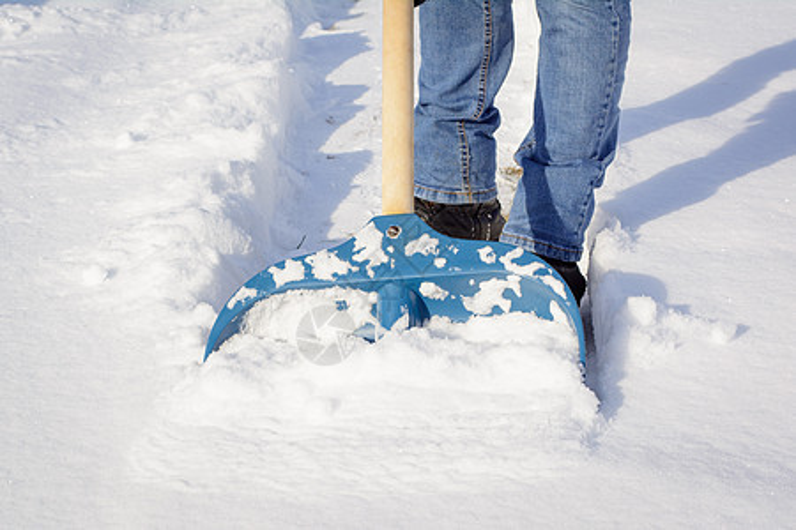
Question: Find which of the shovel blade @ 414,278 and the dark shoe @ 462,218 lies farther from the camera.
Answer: the dark shoe

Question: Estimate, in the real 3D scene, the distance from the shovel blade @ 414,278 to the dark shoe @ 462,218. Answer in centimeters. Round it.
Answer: approximately 28 centimeters

